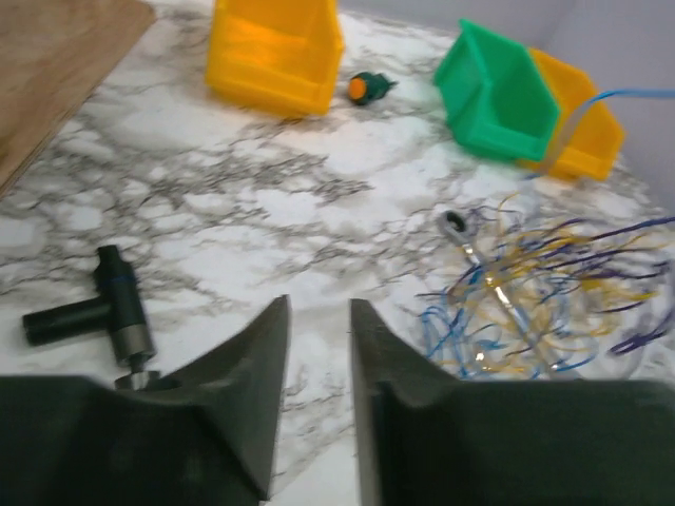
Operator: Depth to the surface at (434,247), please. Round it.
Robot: 16 inches
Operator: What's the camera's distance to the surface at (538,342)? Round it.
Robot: 15 inches
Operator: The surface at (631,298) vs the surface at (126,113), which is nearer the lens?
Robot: the surface at (126,113)
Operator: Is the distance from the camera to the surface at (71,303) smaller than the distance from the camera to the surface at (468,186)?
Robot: yes
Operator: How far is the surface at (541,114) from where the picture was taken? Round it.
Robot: 21 inches
